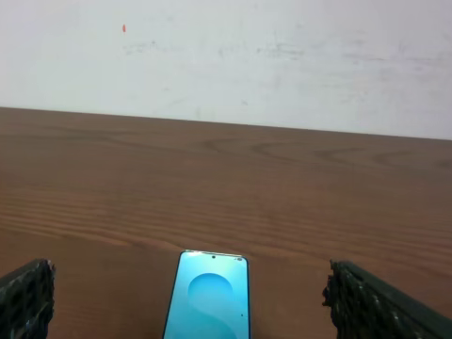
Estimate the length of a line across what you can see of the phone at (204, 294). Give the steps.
Physical size ≈ 6.7 cm
Opposite edges: (172, 294), (249, 294)
Size in the image = 249 − 172 = 77 px
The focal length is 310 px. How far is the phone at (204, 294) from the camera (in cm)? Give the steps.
Distance = focal length × physical size / size in the image = 310 × 6.7 / 77 = 27.0 cm
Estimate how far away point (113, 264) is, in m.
0.308
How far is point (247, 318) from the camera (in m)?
0.246
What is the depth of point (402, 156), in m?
0.523
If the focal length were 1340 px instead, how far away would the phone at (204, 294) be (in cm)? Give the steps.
Distance = focal length × physical size / size in the image = 1340 × 6.7 / 77 = 116.6 cm
